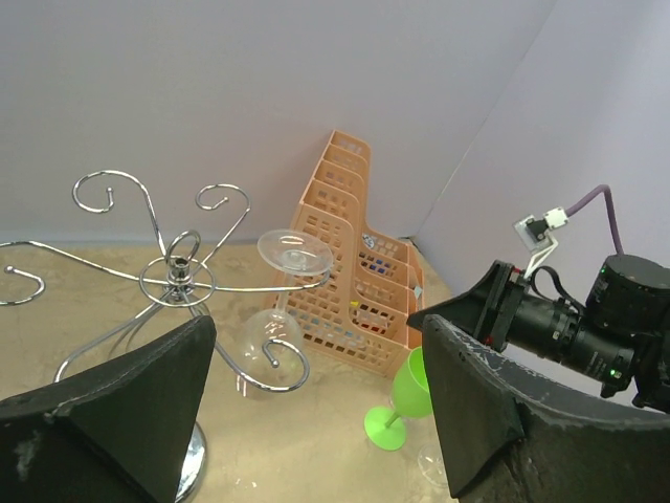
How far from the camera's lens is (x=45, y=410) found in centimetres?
6.6

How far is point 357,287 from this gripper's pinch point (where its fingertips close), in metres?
0.70

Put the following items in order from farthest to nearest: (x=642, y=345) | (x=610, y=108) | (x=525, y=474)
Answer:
1. (x=610, y=108)
2. (x=642, y=345)
3. (x=525, y=474)

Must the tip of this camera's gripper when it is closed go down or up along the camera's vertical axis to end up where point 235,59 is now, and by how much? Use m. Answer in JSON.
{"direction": "up", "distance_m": 0.336}

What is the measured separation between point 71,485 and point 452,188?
1098 mm

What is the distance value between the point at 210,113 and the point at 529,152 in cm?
67.5

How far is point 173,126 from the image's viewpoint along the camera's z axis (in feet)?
2.21

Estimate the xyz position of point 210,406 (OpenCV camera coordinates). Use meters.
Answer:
(-0.186, 0.217, 0.584)

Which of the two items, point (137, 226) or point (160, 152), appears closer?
point (160, 152)

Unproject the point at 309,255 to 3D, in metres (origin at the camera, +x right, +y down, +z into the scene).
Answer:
(-0.028, 0.000, 0.364)

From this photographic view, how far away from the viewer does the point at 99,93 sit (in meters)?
0.59

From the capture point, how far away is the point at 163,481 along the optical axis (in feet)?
0.34

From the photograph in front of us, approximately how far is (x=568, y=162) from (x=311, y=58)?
55.7 centimetres

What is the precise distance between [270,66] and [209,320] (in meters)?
0.64

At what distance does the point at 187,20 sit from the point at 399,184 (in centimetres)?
59.9

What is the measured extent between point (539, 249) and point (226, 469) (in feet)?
1.53

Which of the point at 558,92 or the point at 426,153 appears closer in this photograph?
the point at 558,92

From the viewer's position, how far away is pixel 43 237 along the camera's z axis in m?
0.70

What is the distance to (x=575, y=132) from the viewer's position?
0.82 m

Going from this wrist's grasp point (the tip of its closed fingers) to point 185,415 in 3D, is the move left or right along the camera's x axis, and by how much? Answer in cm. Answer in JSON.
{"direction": "left", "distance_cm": 3.7}

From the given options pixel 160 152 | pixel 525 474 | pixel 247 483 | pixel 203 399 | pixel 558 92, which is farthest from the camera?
pixel 558 92

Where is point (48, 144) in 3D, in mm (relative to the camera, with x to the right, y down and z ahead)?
(-441, -168, 608)

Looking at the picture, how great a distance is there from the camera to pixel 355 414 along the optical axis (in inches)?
26.11

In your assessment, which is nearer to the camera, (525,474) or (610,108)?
(525,474)

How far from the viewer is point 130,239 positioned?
77.0 cm

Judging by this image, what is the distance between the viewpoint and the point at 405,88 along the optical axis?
82.9cm

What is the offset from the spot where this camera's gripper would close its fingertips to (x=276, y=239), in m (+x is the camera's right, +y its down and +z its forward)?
(-0.048, -0.039, 0.217)
